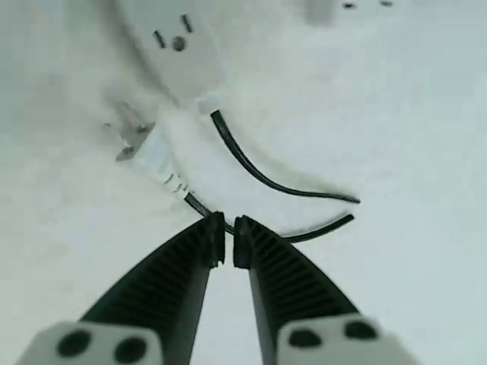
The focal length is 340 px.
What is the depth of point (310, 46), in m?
0.182
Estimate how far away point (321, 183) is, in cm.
21.5
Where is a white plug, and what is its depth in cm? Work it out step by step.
Position in the image: (168, 30)
Edges: (148, 65), (209, 33)
Size in the image = sqrt((209 - 148)^2 + (65 - 33)^2) = 69 px
Real size: about 2.8 cm
Distance from the camera = focal length * real size / size in the image = 340 * 2.8 / 69 = 13.8 cm
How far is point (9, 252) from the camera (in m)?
0.159
